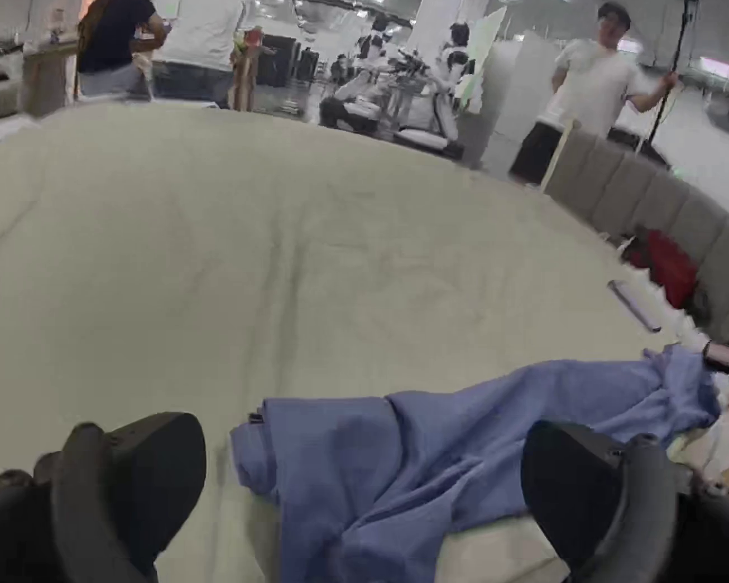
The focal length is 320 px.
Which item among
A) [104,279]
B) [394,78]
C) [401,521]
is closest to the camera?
[401,521]

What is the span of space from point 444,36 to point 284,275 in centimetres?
618.9

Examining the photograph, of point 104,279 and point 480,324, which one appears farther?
point 480,324

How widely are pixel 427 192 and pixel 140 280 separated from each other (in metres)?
0.575

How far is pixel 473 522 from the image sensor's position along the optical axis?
157mm

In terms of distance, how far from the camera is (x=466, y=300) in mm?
348

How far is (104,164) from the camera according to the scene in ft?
1.207

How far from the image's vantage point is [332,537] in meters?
0.124

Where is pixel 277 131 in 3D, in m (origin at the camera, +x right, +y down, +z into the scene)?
(-0.232, -0.422, 0.753)

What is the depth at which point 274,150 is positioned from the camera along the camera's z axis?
601mm

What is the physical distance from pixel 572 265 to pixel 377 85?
3.719 m

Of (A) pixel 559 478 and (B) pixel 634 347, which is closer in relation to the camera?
(A) pixel 559 478

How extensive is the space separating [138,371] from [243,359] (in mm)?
72

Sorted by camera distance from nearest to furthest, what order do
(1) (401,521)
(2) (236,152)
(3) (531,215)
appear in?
(1) (401,521)
(2) (236,152)
(3) (531,215)

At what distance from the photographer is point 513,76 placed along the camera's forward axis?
2432mm

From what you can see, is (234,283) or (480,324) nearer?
(234,283)

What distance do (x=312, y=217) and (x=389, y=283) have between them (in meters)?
0.147

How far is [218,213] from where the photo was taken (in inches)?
13.46

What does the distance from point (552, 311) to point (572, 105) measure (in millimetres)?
1629

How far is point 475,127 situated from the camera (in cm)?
317.0

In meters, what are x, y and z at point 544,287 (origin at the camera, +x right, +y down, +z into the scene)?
(0.282, -0.003, 0.448)

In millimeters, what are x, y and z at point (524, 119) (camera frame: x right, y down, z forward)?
(1676, -1768, 2697)

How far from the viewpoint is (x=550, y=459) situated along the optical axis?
75 mm
